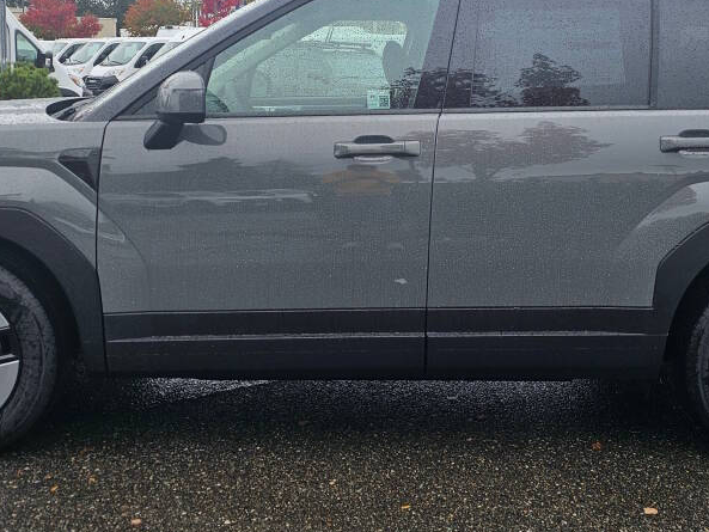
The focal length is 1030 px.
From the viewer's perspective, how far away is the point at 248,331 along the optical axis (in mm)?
3743

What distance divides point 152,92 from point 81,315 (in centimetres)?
83

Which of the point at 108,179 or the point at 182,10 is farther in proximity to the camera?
the point at 182,10

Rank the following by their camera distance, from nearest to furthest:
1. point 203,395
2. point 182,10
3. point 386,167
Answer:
1. point 386,167
2. point 203,395
3. point 182,10

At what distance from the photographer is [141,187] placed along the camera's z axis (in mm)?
3660

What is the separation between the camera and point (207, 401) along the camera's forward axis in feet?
15.0

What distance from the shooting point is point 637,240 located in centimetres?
366

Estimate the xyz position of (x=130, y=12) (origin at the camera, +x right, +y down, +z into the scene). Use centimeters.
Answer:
(-1573, -1789, 7223)

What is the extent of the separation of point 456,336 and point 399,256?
14.3 inches

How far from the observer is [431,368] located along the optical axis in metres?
3.82

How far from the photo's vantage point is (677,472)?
12.4 feet

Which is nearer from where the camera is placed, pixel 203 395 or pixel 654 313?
pixel 654 313

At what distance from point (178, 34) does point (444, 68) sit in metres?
35.9

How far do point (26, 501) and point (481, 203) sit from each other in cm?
183

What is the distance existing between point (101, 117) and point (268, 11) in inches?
28.1

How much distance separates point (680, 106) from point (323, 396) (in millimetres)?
2014

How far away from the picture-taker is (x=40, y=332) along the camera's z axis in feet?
12.4

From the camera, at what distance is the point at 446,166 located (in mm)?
3625

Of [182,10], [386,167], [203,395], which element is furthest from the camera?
[182,10]

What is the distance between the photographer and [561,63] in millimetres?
3698

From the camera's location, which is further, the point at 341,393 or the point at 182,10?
the point at 182,10

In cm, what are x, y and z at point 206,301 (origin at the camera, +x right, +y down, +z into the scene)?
(-52, 12, 372)

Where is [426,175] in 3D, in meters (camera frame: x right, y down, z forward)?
(0.25, -0.32, 3.63)
